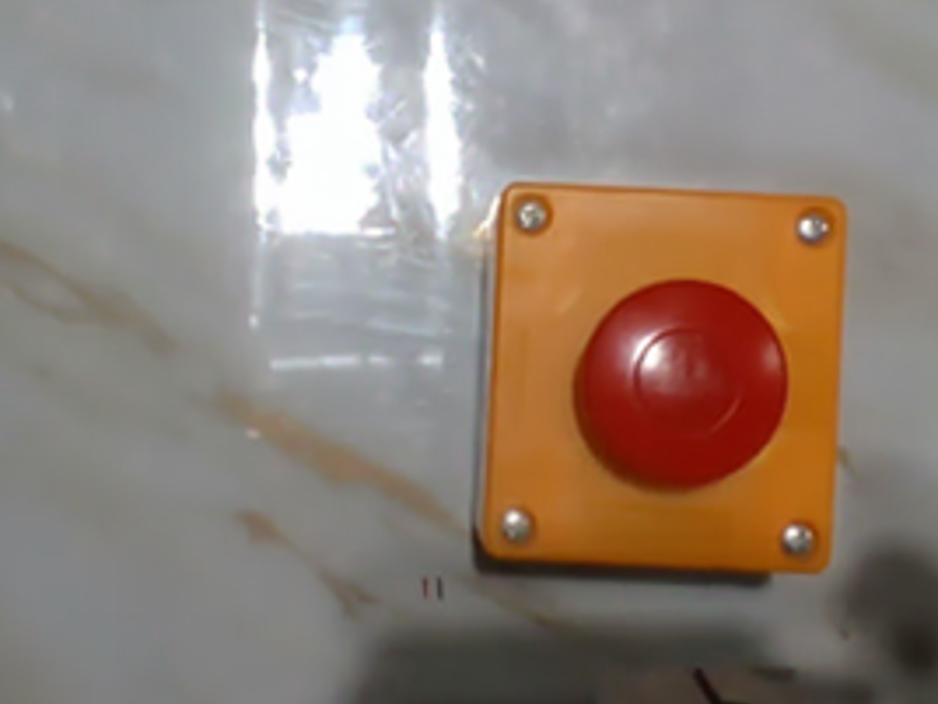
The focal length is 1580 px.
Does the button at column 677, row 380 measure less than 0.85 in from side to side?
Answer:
no
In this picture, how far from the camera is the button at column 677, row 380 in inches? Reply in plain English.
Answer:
Approximately 12.2 in.
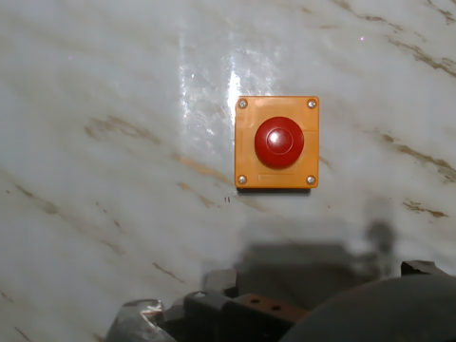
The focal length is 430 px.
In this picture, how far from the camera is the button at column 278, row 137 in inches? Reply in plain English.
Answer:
Approximately 13.7 in.
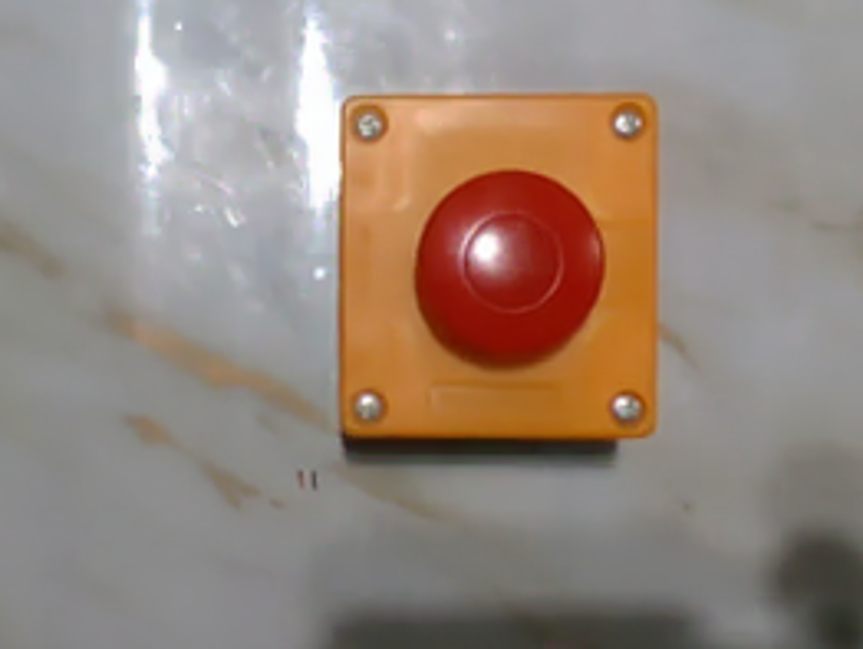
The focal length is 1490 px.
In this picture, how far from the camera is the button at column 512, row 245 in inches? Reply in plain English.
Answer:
Approximately 12.7 in.
